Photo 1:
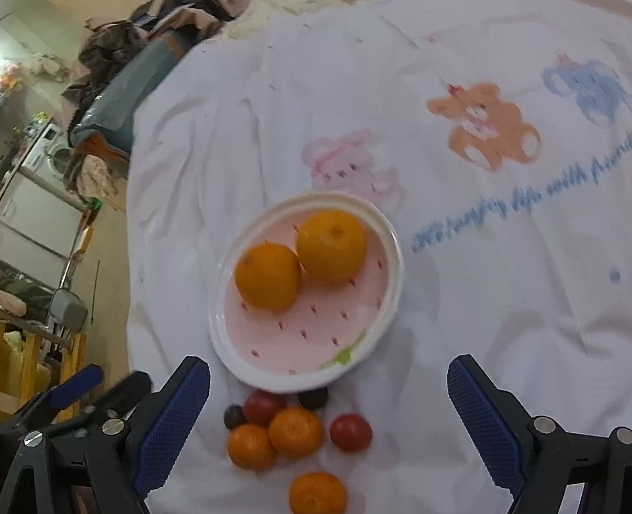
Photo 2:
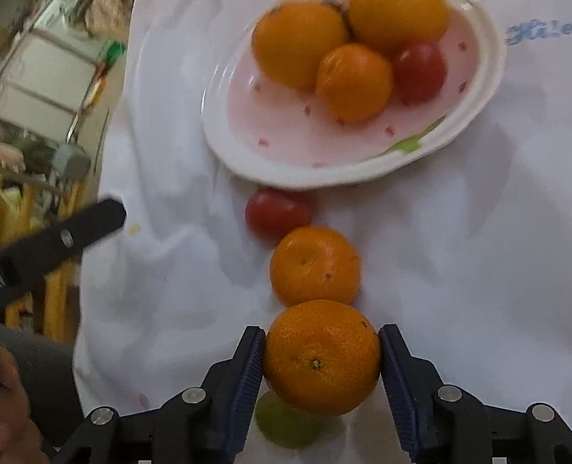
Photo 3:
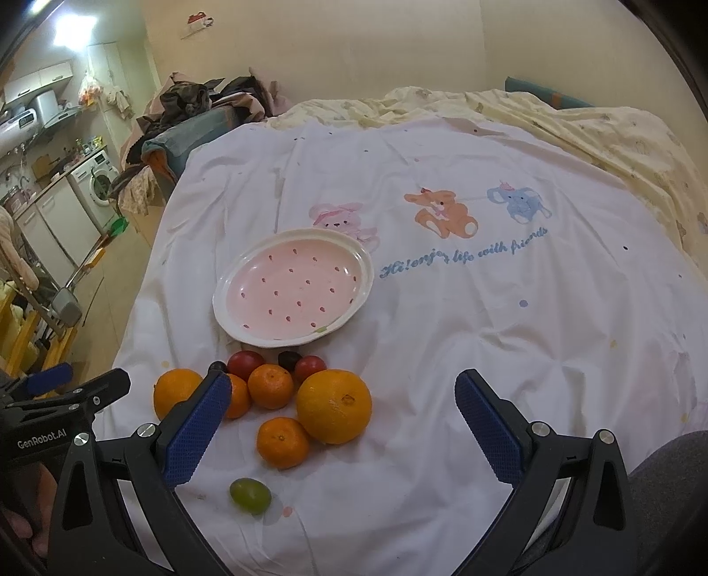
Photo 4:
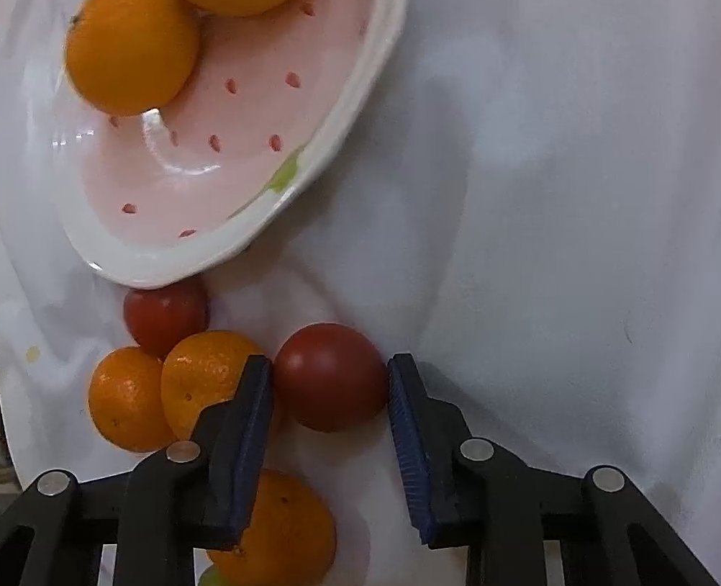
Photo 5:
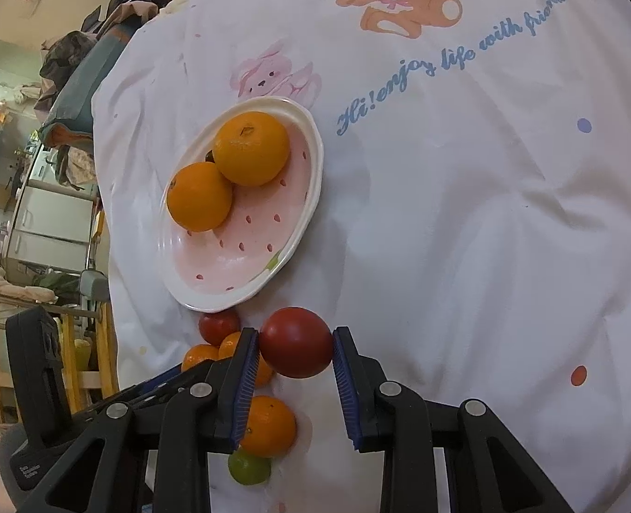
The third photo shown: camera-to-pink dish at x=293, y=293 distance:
341 millimetres
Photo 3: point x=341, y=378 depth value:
210 millimetres
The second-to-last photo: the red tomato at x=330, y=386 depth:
113 millimetres
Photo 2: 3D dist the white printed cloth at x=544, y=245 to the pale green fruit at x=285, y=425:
134 millimetres
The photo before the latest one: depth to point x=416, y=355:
120 millimetres
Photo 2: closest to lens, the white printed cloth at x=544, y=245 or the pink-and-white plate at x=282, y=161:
the white printed cloth
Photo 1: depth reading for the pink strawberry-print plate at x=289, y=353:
282 millimetres
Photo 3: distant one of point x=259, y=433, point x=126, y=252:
point x=126, y=252
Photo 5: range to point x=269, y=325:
117 millimetres
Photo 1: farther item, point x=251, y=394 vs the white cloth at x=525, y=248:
point x=251, y=394
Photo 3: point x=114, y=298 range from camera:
1196 millimetres
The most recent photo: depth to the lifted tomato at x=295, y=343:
111 millimetres
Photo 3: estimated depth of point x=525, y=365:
220 millimetres
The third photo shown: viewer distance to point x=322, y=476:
180 millimetres
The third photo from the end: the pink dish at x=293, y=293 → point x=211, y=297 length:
113 millimetres
